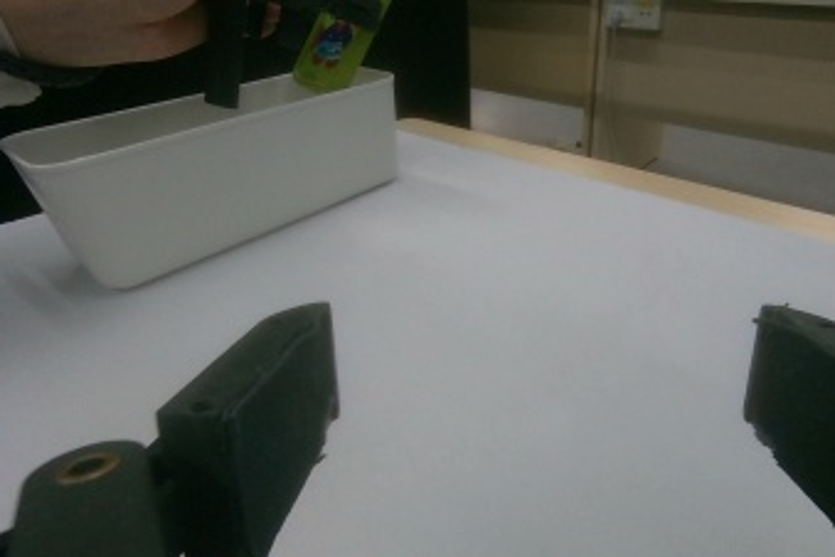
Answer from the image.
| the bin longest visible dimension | 261 mm |
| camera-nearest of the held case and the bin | the bin |
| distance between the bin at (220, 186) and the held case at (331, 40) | 158 mm |
